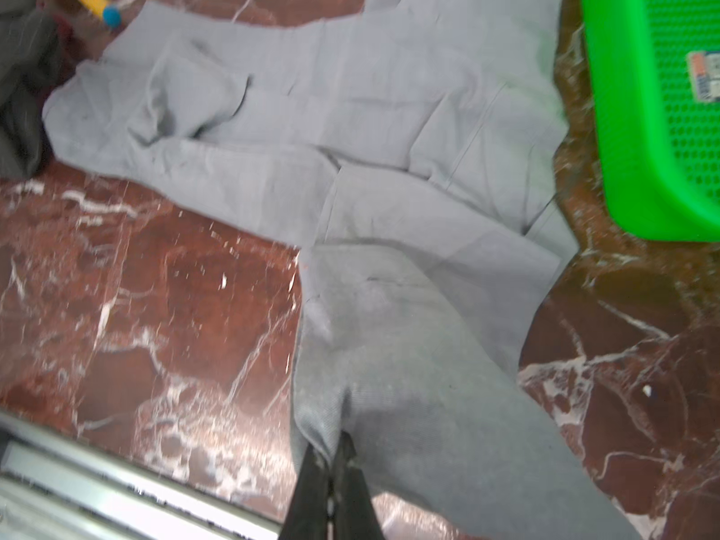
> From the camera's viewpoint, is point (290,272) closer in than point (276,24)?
Yes.
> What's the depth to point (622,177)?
27.6 centimeters.
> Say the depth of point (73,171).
35.2 centimeters.
